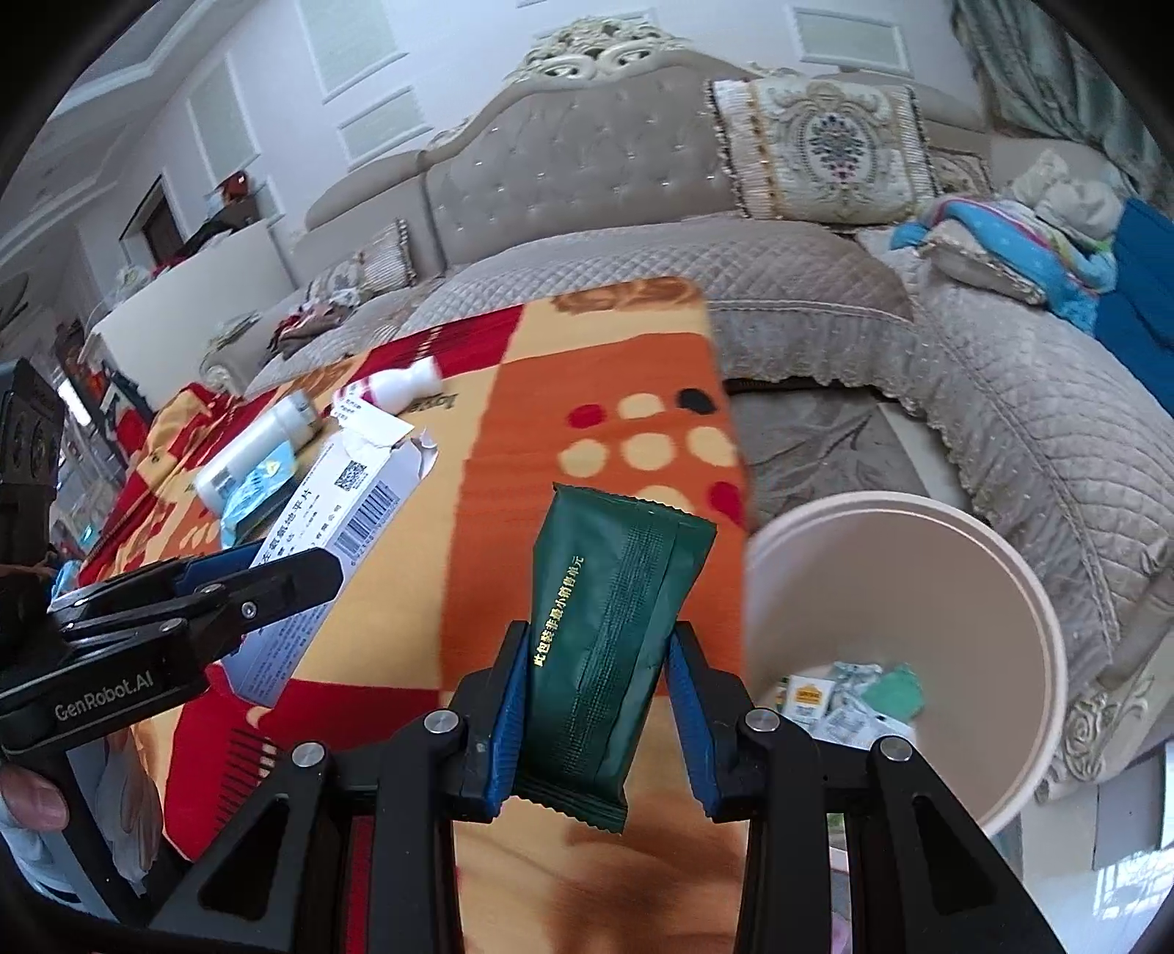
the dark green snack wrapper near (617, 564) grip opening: 33 mm.
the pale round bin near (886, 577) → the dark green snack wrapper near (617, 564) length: 328 mm.
